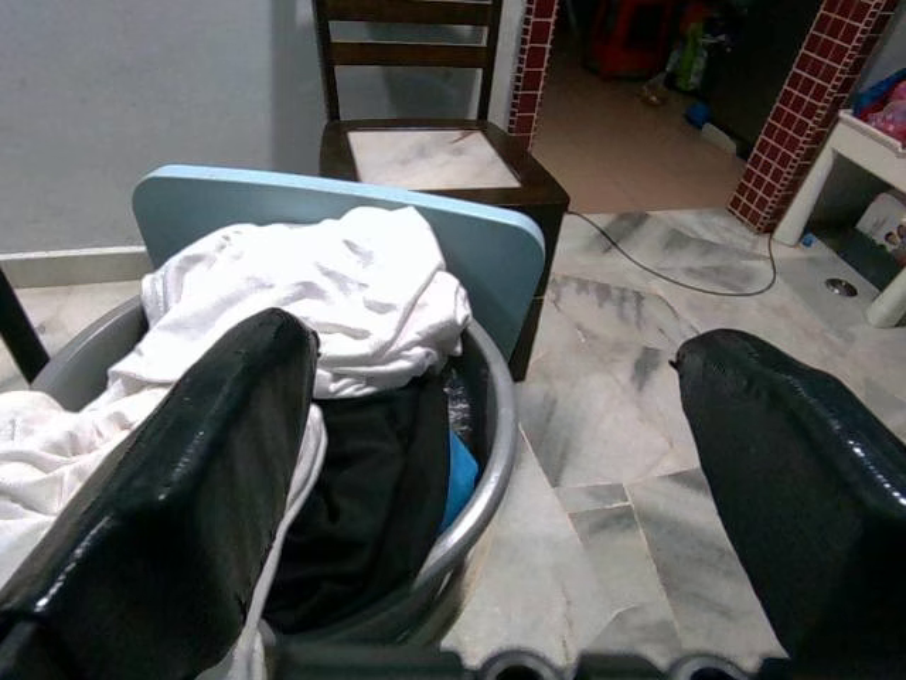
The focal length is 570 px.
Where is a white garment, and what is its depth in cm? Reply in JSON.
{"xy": [363, 276], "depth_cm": 43.2}
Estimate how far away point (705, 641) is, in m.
0.87
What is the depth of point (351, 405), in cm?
39.1
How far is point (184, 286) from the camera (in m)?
0.45
